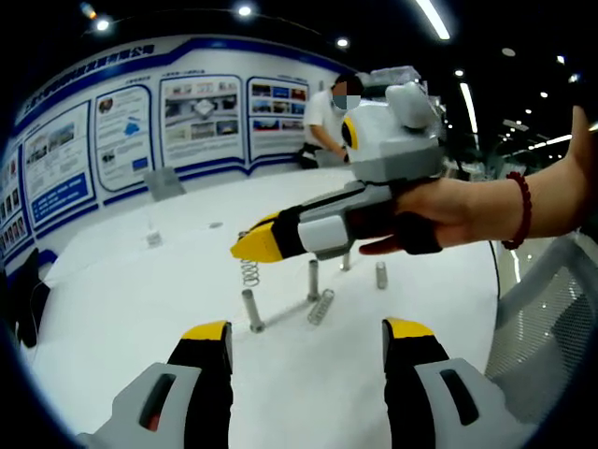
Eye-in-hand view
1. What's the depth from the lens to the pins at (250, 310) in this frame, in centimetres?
18.7 centimetres.
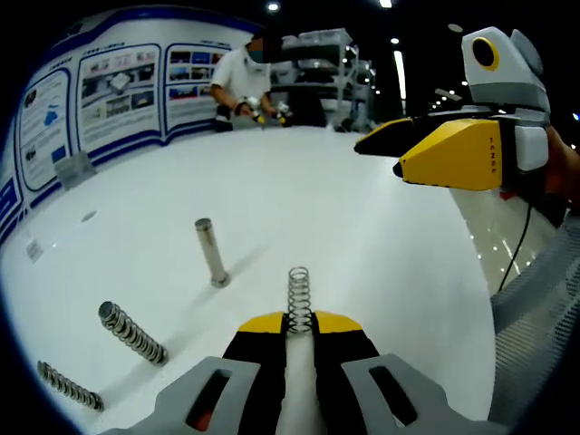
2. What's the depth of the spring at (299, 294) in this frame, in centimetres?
14.1 centimetres.
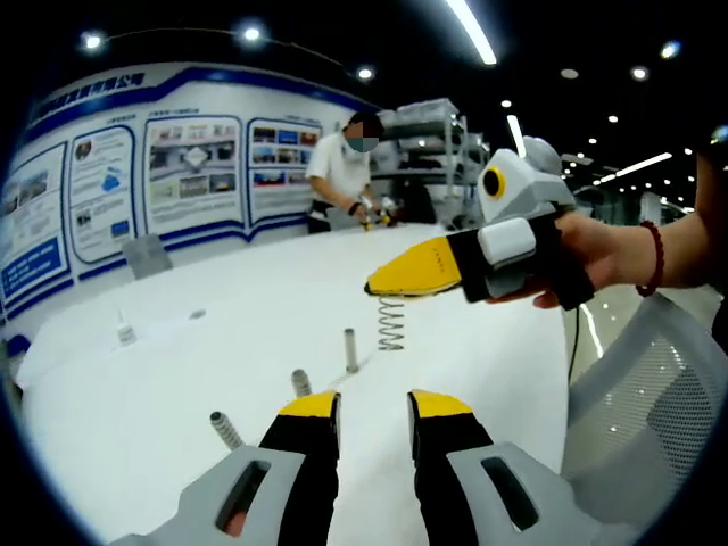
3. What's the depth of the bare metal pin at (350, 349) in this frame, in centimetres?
26.6 centimetres.
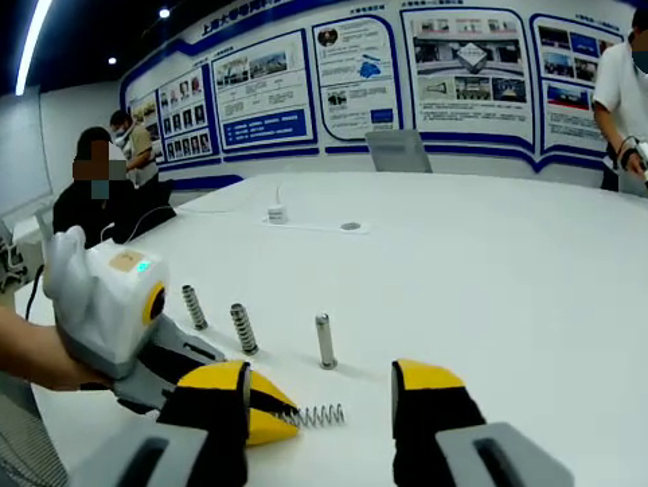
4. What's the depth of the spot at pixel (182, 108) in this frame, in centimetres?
288.9 centimetres.
